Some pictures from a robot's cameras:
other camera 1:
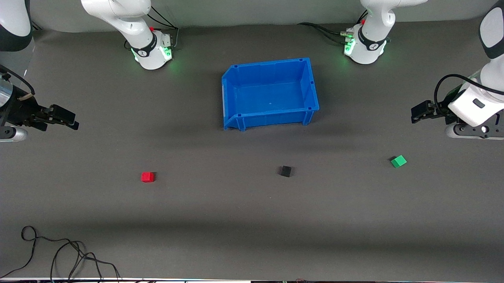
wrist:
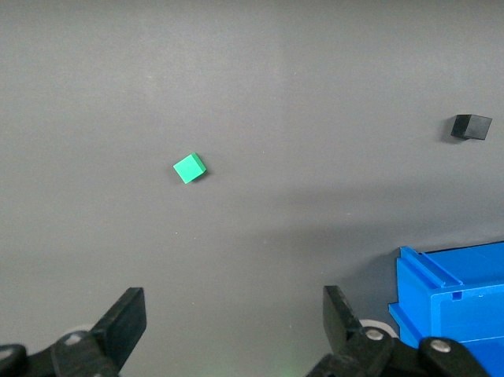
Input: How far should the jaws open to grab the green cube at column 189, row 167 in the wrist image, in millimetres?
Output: 42
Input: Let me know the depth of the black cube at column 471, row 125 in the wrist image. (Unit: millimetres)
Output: 472
